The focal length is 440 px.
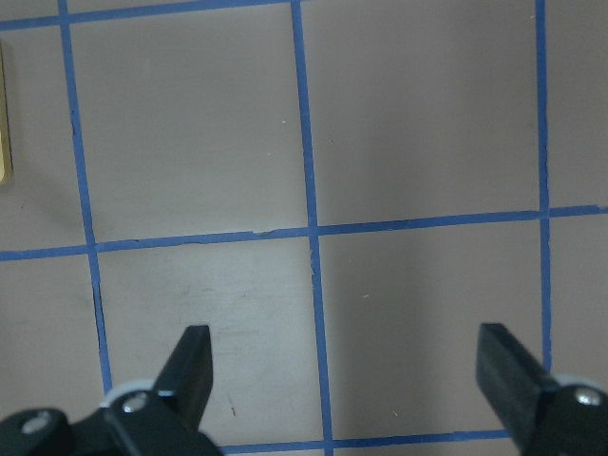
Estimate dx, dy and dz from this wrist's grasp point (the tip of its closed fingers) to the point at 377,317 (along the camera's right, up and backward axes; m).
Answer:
(0.059, -0.059, -0.317)

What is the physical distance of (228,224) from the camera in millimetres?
470

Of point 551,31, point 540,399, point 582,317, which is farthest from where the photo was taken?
point 582,317

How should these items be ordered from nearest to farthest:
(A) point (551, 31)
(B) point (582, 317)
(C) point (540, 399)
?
(C) point (540, 399), (A) point (551, 31), (B) point (582, 317)

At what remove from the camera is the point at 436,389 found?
483mm

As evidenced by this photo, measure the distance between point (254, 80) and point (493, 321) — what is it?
35.6 centimetres

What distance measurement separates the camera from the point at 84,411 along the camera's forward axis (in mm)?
498

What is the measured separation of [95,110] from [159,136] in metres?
0.071

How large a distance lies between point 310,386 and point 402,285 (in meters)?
0.150

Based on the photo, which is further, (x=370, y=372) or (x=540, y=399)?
(x=370, y=372)

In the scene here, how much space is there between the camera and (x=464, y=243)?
465 millimetres

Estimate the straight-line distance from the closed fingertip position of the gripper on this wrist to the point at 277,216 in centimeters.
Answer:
31.6

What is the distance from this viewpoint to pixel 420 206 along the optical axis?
46.2 centimetres

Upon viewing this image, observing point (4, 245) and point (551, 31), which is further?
point (4, 245)

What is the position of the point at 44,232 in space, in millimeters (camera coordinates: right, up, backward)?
(-288, -6, -477)

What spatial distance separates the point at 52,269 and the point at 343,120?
35.1 centimetres

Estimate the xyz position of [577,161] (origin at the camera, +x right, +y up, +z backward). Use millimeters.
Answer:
(271, 66, -452)

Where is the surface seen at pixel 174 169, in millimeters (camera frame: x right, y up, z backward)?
(-144, 60, -466)

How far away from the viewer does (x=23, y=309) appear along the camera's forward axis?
48.7 cm

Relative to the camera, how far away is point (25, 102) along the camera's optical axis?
46.3cm

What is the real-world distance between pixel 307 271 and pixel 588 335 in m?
0.307

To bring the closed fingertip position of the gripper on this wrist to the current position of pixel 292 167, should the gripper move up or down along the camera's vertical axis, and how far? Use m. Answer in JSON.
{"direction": "up", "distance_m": 0.100}

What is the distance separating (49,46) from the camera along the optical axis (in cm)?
45.6

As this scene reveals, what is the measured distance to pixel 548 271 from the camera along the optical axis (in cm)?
46.5

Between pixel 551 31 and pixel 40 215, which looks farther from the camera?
pixel 40 215

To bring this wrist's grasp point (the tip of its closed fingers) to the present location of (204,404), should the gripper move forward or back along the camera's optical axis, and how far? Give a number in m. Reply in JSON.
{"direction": "back", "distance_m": 0.022}

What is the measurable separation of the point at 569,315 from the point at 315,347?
271 mm
